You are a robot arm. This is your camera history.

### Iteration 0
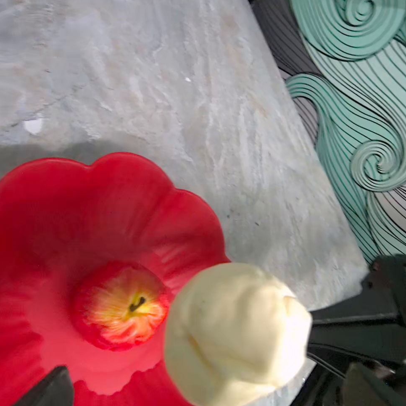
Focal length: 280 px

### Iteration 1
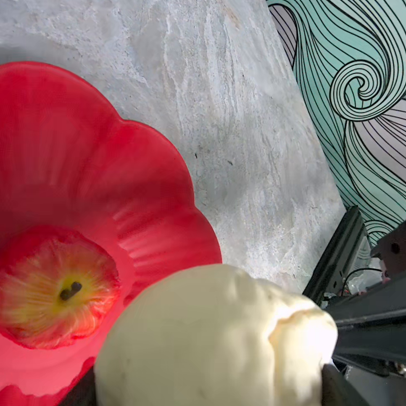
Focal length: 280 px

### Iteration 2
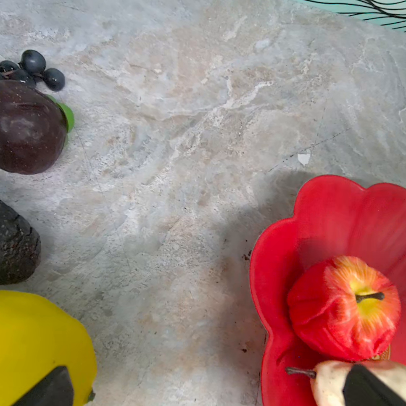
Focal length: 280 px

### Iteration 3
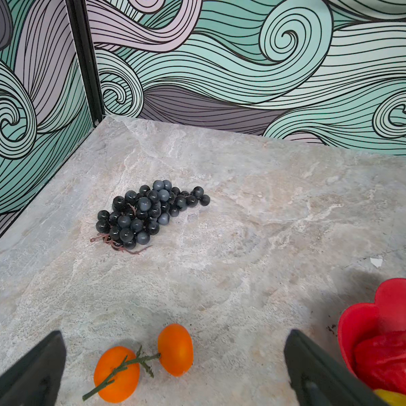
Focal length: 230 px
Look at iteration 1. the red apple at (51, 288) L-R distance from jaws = 7.8 centimeters to the left.
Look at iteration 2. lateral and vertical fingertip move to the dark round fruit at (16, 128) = 12.5 centimeters to the left, 5.2 centimeters up.
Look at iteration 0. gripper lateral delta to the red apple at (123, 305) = 6.0 centimeters to the left.
